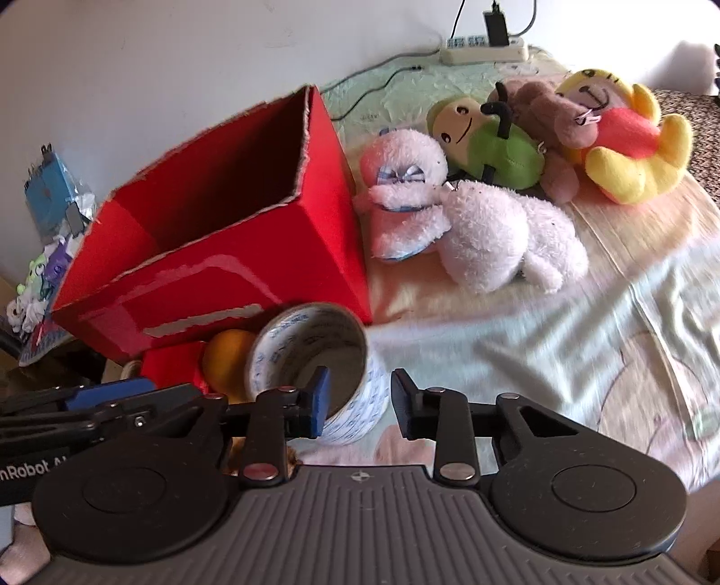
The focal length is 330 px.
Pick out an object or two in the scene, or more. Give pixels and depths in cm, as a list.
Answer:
- big open red box (203, 279): 20.0 cm
- power strip (482, 50): 46.0 cm
- tape roll (288, 342): 22.8 cm
- small red box (171, 365): 24.7 cm

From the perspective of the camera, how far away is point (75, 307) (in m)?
0.210

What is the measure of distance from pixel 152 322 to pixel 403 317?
8.01 inches

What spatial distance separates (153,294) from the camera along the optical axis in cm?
20.7

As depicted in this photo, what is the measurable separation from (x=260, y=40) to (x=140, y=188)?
17.29 inches

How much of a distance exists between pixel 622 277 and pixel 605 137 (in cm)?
12.1

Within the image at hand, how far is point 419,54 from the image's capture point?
1.891 feet

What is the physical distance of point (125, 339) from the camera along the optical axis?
0.254 metres

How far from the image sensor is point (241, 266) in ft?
0.643

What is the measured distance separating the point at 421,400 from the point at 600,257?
8.82 inches

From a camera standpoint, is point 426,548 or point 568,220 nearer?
point 426,548

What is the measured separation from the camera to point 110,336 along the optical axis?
0.248 meters

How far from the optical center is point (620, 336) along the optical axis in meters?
0.186

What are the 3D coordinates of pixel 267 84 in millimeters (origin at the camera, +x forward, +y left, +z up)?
(609, 203, 450)

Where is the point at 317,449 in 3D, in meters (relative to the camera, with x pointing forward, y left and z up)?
(0.216, 0.031, -0.111)

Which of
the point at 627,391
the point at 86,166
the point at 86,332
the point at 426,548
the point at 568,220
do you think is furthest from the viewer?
the point at 86,166

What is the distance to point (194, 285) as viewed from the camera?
20.4cm

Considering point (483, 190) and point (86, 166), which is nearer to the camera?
point (483, 190)
